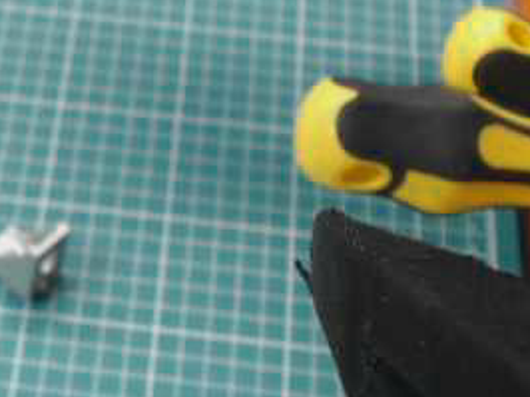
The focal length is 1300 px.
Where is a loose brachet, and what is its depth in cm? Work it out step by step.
Location: (24, 258)
Endpoints: (23, 230), (23, 298)
Span in the image = 298 - 230 = 68 px
Physical span: about 2.5 cm
Depth = focal length * physical span / span in the image = 1300 * 2.5 / 68 = 47.8 cm
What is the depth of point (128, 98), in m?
0.522
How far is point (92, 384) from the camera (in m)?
0.460
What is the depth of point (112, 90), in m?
0.523
